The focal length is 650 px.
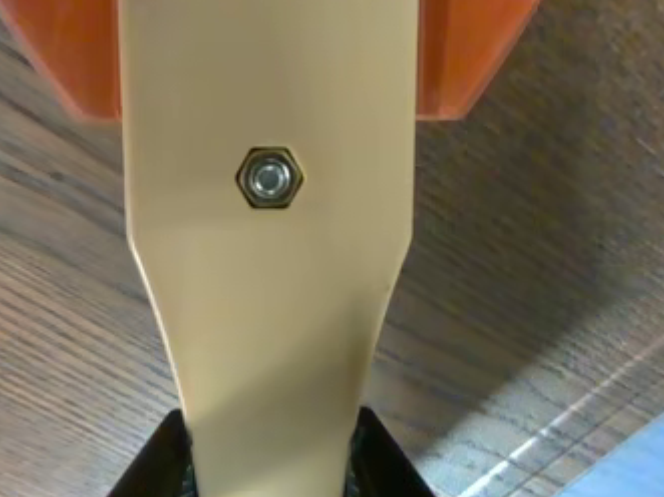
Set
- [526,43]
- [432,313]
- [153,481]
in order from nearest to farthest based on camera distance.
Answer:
[153,481]
[526,43]
[432,313]

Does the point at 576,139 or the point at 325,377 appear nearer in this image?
the point at 325,377

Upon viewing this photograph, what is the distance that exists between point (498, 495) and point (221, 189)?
11.1cm

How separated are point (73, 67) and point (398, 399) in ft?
0.301

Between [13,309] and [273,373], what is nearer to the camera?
[273,373]

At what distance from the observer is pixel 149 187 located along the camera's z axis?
7.5cm

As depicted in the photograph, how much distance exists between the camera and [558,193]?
11.9cm

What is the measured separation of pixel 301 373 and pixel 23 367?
2.67 inches

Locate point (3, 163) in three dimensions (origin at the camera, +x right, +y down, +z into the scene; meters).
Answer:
(-0.055, -0.014, 0.103)

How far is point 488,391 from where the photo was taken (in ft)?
0.453

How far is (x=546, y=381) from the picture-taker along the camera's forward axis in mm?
139

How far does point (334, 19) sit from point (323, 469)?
57 mm

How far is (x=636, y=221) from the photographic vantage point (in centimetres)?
12.4

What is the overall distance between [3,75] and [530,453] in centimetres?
12.9

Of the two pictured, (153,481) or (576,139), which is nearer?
(153,481)

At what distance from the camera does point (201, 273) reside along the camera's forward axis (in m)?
0.079

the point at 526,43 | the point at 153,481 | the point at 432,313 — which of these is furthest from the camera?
the point at 432,313

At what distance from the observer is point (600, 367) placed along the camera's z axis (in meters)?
0.139

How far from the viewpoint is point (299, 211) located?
3.01 inches

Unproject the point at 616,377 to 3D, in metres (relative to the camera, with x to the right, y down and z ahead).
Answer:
(0.058, 0.026, 0.141)

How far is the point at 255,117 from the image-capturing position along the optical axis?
0.238ft

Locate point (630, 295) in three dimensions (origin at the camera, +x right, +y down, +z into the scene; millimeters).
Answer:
(57, 9, 132)

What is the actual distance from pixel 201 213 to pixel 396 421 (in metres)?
0.080
